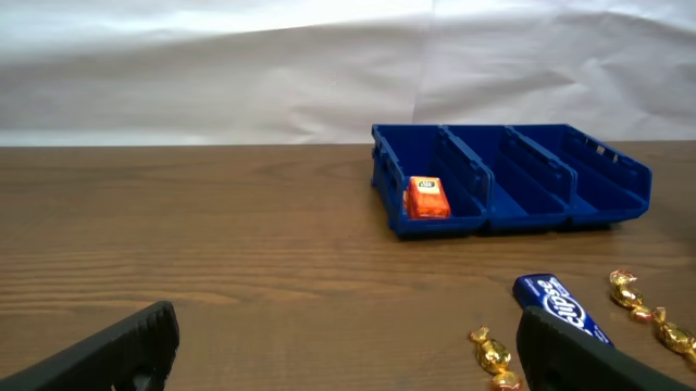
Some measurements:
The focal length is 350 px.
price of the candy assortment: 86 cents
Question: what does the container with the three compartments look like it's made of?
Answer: it looks like it's made of plastic.

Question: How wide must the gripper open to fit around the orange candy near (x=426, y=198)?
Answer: Approx. 4.6cm.

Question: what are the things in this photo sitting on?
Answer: they're sitting on a brown table with a wood grain look.

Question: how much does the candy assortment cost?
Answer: the candy assortment costs 86 cents.

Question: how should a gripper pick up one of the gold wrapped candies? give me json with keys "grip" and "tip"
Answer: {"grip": "close gently around the middle of the candy", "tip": "avoid pulling on the twisted wrapper ends so it doesn't come open"}

